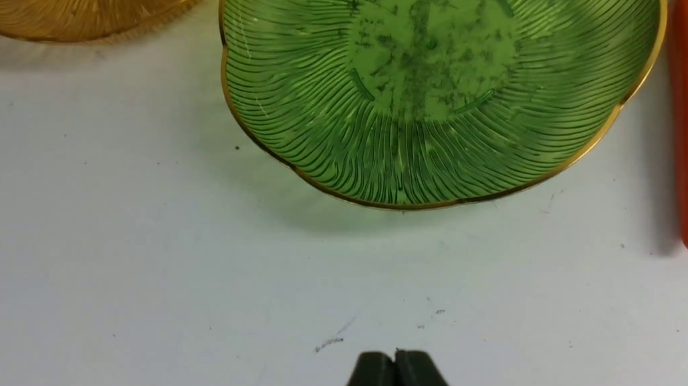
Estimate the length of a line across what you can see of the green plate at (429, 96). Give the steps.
True span ≈ 21.4 cm
Opposite edges: (226, 98), (628, 98)
Apparent span = 628 − 226 = 402 px
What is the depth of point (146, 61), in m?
0.416
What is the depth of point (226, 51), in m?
0.353
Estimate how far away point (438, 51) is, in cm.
37.8
